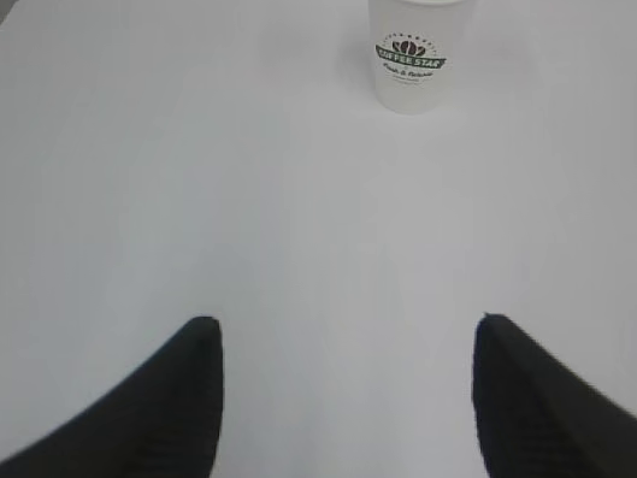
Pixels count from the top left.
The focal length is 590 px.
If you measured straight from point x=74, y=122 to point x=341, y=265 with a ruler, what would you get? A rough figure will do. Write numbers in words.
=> Twenty-six centimetres.
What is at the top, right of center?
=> A white cup
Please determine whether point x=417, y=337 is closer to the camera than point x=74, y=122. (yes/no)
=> Yes.
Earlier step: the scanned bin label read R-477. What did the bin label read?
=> The bin label read R-477.
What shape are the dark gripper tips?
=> They are rounded at the ends and widen toward the bottom corners.
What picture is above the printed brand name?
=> Coffee beans
